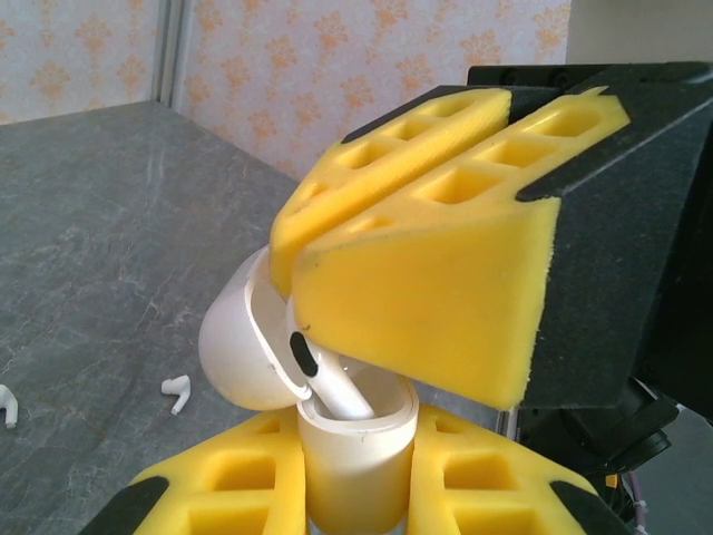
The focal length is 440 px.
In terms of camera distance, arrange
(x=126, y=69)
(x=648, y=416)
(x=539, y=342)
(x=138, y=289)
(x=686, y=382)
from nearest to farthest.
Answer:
(x=539, y=342) → (x=686, y=382) → (x=648, y=416) → (x=138, y=289) → (x=126, y=69)

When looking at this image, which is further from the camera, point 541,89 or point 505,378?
point 541,89

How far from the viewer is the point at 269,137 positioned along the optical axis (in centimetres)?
77.0

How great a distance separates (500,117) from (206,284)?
424 mm

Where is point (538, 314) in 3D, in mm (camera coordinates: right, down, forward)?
(27, 7, 63)

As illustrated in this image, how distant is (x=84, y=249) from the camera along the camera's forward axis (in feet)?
1.461

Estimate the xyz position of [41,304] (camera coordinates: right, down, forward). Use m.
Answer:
(-0.271, 0.032, 0.380)

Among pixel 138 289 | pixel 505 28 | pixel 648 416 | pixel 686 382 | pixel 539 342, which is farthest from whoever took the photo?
pixel 505 28

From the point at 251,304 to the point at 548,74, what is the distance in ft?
0.304

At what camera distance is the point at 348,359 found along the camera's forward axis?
0.079 m

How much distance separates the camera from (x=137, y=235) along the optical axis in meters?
0.490

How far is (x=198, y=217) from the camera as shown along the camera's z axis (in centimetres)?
55.3

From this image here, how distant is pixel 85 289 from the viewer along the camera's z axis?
1.341 feet

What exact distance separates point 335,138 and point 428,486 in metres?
0.707

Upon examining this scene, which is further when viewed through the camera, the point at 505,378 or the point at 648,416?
the point at 648,416

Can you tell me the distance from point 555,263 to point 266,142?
0.769 metres

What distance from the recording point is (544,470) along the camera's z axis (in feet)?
0.208

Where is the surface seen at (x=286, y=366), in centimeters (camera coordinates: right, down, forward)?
(-1.0, 1.5, 6.7)

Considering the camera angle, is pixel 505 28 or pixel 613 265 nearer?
pixel 613 265

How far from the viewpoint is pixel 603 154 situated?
0.199ft

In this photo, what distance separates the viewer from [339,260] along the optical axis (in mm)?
65

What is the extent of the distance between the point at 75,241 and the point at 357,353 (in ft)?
1.565

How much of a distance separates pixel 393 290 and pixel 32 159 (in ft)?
2.025
